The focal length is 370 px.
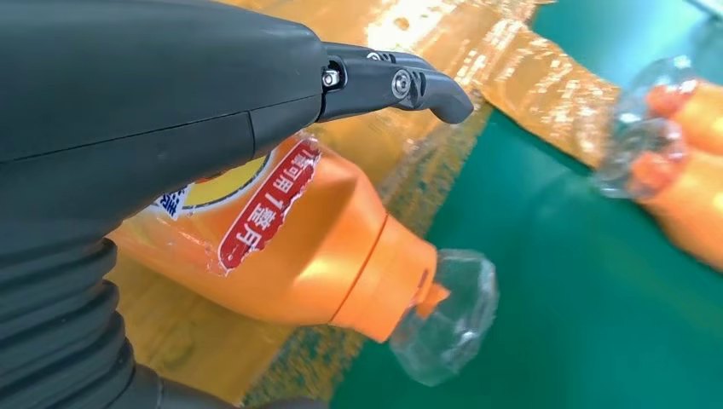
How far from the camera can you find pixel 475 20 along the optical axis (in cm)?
30.1

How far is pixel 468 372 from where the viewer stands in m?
0.189

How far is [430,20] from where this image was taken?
0.289m

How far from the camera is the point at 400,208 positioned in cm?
22.3

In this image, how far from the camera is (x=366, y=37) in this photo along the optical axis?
268 millimetres

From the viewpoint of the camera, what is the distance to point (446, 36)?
287 millimetres

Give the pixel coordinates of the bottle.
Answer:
(315, 247)

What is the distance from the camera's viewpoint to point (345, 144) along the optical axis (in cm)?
23.2
